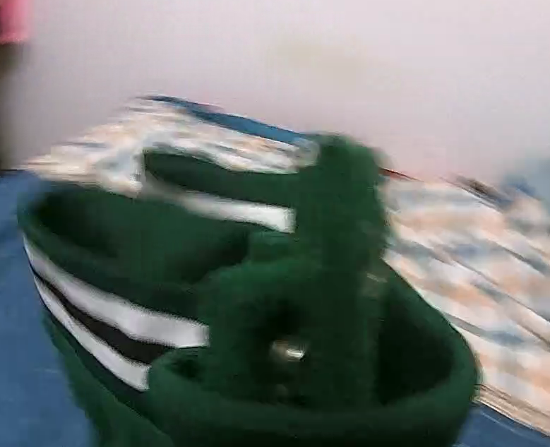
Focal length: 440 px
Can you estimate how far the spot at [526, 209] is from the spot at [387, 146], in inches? They're about 17 inches apart.
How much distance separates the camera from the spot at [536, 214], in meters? The depth is 0.80 meters.
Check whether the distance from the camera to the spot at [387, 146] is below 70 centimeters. No
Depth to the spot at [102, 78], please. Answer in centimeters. The camera is 135 centimeters from the spot at [102, 78].
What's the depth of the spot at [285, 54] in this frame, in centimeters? Estimated at 114 centimeters.
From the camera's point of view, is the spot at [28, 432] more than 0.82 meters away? No
